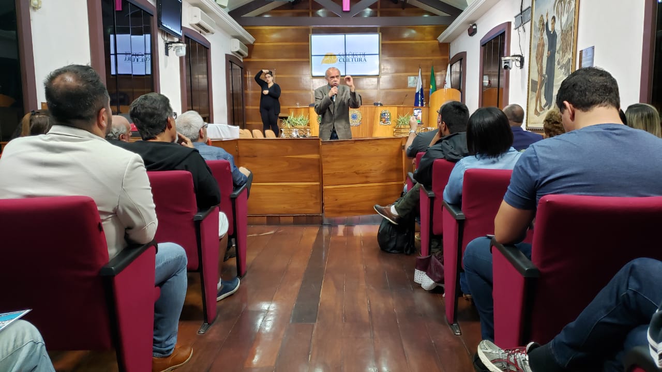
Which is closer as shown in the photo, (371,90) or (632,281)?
(632,281)

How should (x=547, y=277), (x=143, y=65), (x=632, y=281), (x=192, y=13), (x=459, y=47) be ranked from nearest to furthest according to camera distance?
(x=632, y=281), (x=547, y=277), (x=143, y=65), (x=192, y=13), (x=459, y=47)

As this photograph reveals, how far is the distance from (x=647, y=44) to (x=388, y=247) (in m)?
2.44

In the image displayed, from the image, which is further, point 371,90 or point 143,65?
point 371,90

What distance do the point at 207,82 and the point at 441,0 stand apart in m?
5.58

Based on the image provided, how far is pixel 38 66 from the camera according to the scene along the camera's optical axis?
3527mm

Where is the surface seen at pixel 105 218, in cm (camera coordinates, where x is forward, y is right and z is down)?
(127, -66, 10)

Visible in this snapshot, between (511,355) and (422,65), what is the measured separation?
1006cm

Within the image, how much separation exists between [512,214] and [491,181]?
517 mm

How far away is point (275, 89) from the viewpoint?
8.34 m

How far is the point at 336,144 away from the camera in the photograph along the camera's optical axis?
415 centimetres

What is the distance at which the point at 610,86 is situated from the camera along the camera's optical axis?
4.03ft

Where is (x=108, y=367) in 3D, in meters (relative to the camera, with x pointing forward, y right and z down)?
(1.78, -0.91, 0.75)

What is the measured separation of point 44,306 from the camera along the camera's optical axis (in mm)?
1167

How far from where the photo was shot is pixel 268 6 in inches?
405

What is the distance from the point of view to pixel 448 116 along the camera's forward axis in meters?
2.72

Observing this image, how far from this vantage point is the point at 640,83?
129 inches

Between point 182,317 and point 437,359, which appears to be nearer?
point 437,359

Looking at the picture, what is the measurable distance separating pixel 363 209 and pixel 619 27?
270 centimetres

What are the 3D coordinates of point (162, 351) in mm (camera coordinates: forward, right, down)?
(1668, -651, 637)

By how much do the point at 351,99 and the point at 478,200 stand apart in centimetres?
321

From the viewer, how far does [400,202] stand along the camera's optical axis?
3.10 metres

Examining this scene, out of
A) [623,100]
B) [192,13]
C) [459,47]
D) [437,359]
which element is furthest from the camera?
[459,47]
